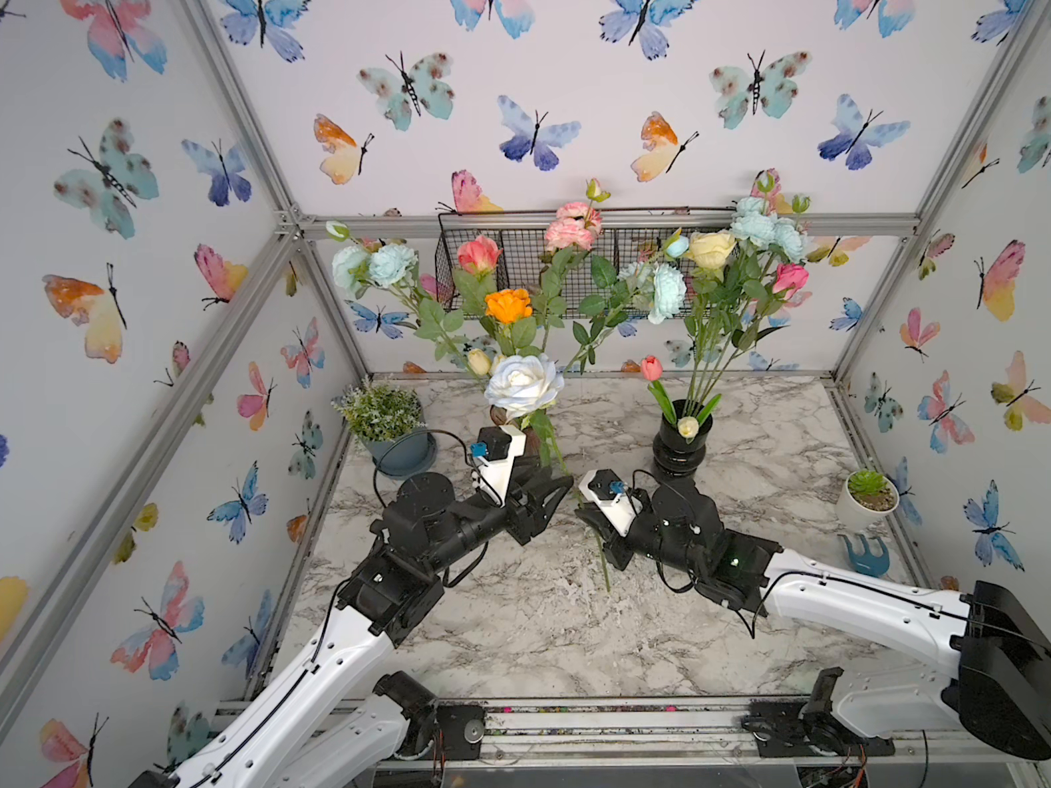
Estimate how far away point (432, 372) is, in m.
1.267
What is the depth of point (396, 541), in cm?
52.4
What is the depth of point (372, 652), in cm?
47.6
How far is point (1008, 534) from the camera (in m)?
0.784
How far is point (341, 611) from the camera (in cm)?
49.7
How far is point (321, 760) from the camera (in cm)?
53.2
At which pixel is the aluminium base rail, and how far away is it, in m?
(529, 732), 0.763 m
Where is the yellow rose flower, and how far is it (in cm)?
(709, 251), 78.5 cm
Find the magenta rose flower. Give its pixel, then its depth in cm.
(790, 277), 78.2 cm
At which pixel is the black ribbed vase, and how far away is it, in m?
(668, 442), 0.939 m
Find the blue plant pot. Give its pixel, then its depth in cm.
(400, 461), 101.7 cm
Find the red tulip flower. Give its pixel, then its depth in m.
(652, 368), 0.823 m
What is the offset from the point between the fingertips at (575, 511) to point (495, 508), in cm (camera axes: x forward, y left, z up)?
-15.3, 9.4, 3.0
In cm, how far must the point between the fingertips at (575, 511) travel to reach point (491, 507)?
18.6
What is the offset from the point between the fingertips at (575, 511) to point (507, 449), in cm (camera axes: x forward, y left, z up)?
-17.6, 7.7, 10.1
